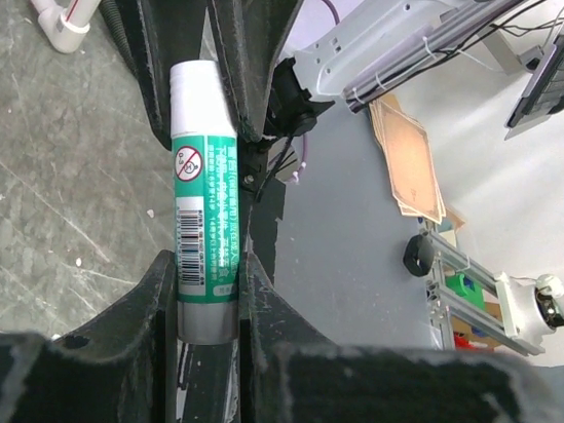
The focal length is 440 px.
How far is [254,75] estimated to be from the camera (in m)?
0.13

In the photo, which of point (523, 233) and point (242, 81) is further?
point (523, 233)

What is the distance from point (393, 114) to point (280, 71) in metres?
0.56

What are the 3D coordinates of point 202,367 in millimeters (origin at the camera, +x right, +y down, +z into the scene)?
(-87, 169, 477)

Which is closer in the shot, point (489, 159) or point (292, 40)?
point (292, 40)

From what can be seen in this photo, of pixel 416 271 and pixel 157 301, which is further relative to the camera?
pixel 416 271

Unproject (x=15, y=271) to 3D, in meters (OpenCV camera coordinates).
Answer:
(-0.241, 0.055, 0.376)

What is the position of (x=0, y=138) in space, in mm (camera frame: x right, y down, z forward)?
(-278, -73, 409)

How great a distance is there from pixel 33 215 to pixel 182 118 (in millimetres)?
355

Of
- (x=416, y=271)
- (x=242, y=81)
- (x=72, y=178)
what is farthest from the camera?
(x=416, y=271)

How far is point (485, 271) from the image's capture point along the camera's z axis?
107.3cm

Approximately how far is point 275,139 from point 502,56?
1.742 feet

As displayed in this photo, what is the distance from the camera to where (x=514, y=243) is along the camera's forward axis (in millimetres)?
1802

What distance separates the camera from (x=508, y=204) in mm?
1598

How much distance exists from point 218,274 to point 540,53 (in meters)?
0.94

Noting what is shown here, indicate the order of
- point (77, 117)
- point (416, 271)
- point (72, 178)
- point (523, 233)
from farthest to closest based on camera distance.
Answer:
point (523, 233) > point (416, 271) > point (77, 117) > point (72, 178)

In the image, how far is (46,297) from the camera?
388mm

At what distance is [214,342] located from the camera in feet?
0.40

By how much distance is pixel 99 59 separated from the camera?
0.53 metres

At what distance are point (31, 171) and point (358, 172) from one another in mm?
602

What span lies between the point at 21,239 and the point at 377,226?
620 millimetres

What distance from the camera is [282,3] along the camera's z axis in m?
0.15

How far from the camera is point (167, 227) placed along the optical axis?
51.3cm
